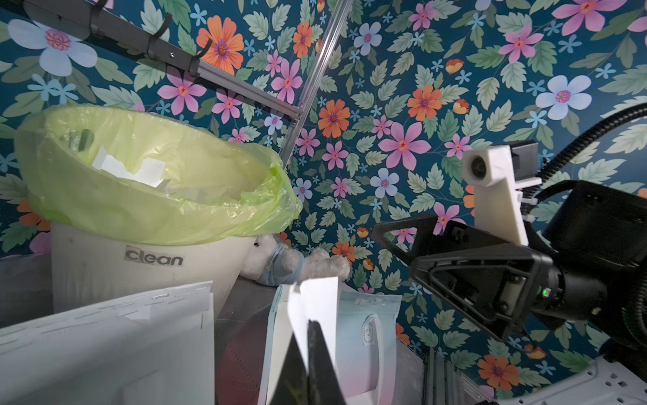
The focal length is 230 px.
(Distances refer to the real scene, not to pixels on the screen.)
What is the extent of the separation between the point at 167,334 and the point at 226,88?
50.4cm

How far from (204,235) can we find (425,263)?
20.2 cm

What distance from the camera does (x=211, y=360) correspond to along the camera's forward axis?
0.698 ft

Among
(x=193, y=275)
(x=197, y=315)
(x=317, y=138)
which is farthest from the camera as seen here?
(x=317, y=138)

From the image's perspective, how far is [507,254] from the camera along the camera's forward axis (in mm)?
171

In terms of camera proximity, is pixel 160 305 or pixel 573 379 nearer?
pixel 160 305

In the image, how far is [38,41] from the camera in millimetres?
301

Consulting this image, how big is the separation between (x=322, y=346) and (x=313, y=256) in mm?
612

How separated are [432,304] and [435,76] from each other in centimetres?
62.4

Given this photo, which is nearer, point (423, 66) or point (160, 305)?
point (160, 305)

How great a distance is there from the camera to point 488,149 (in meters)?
0.197

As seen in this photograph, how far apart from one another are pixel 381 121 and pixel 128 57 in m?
0.631

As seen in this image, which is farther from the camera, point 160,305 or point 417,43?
point 417,43

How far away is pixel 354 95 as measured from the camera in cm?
76.6

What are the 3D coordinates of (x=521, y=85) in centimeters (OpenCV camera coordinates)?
(47.9, -26.7, 58.6)

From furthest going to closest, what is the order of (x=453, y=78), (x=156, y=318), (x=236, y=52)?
(x=453, y=78)
(x=236, y=52)
(x=156, y=318)

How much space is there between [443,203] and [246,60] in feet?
2.122

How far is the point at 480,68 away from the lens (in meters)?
0.616

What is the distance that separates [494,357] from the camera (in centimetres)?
65.9

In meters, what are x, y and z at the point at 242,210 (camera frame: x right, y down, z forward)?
(-0.087, 0.008, 0.240)

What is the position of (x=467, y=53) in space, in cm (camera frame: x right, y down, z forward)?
(37.6, -36.6, 62.6)

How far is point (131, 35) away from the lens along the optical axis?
13.68 inches

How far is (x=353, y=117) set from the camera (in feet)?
2.538
